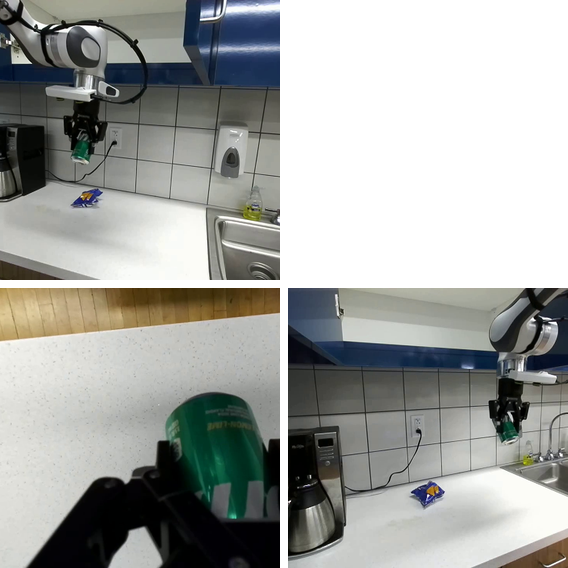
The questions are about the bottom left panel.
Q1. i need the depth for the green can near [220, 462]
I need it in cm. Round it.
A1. 13 centimetres

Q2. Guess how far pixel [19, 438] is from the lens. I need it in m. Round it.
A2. 0.52 metres

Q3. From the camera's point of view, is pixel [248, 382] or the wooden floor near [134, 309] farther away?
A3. the wooden floor near [134, 309]

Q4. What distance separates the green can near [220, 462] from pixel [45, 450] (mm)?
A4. 449 millimetres

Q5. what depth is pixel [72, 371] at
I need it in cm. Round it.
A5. 49 centimetres

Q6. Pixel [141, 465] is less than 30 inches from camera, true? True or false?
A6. true

